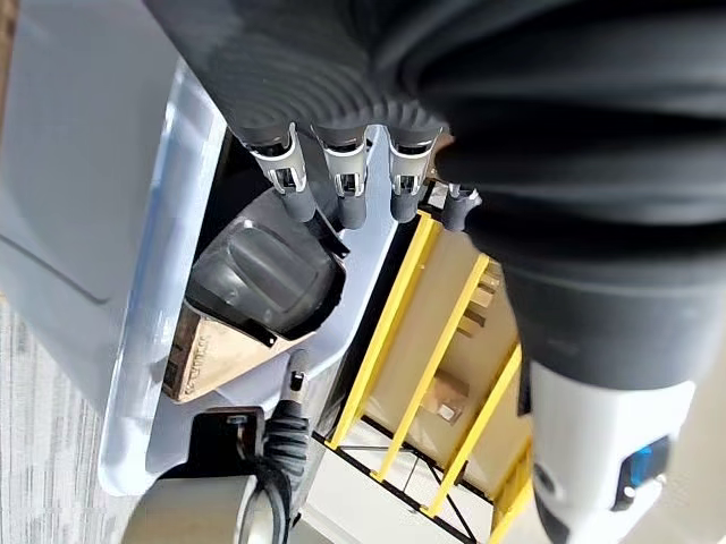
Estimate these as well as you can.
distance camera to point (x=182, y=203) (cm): 19
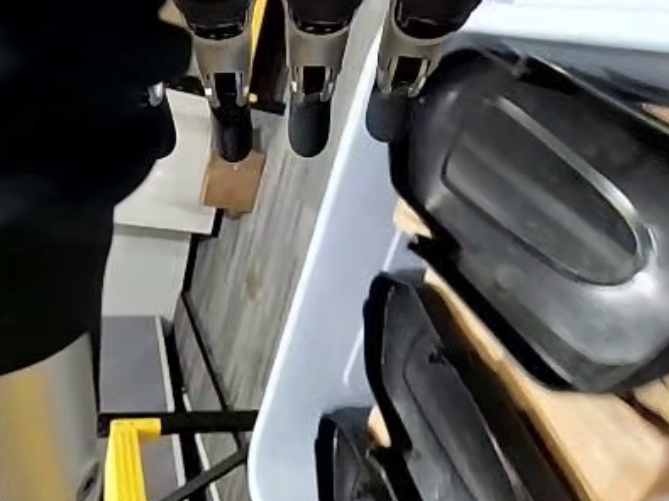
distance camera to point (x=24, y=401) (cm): 6
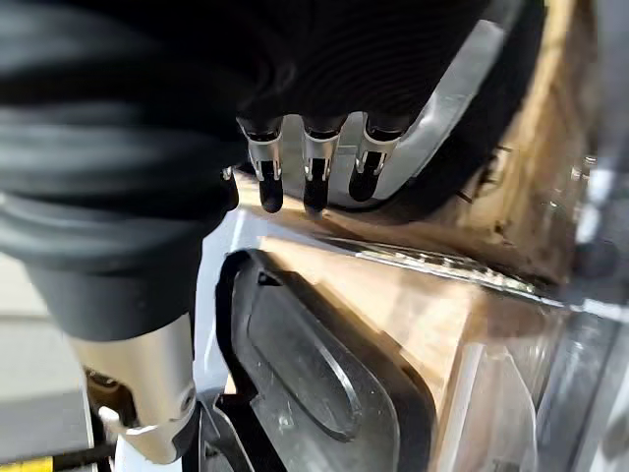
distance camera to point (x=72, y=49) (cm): 4
